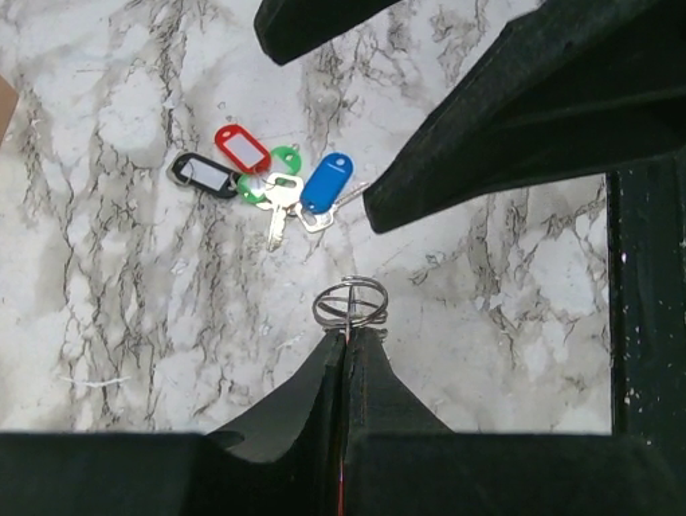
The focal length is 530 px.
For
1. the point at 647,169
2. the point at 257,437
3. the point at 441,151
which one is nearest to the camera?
the point at 257,437

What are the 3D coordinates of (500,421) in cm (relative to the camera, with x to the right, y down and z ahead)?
(9.3, 9.6, 30.2)

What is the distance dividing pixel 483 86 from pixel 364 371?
0.060 meters

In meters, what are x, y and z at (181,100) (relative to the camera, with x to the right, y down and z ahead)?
(-0.113, -0.111, 0.381)

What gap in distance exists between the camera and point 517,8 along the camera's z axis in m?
0.405

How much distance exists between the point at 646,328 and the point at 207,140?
315 mm

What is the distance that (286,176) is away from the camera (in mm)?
355

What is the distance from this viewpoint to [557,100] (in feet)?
0.344

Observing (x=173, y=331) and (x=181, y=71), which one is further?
(x=181, y=71)

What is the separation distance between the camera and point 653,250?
0.336m

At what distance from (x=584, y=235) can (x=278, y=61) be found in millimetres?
262

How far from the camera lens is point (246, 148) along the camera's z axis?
361mm

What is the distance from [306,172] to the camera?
1.180ft

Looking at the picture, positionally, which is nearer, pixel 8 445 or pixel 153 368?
pixel 8 445

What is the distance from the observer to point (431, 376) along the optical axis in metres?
0.312

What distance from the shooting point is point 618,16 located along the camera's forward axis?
0.081 m

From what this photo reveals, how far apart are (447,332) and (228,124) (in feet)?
0.673

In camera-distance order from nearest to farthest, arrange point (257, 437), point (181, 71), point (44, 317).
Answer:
point (257, 437) < point (44, 317) < point (181, 71)

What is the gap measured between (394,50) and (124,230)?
9.04 inches

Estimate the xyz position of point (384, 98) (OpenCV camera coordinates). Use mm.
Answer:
(30, -114, 379)

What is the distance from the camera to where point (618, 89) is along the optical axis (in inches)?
4.14

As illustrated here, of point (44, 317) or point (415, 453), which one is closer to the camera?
point (415, 453)

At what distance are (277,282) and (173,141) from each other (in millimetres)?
126
